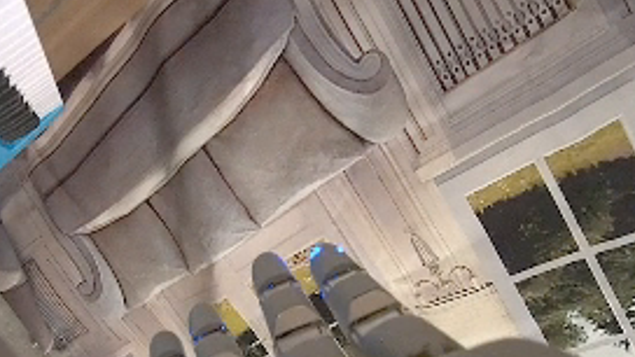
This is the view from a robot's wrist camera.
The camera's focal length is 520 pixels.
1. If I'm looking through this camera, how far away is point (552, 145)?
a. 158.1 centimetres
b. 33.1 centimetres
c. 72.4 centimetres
c
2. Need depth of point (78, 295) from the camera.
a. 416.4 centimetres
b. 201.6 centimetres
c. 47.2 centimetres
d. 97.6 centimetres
d
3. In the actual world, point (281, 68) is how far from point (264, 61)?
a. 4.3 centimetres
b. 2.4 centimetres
b
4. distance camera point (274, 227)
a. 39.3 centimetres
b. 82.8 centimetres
b
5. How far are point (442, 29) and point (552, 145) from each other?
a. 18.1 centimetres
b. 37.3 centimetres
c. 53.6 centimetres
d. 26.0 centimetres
a
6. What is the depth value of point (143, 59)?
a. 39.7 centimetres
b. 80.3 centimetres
b
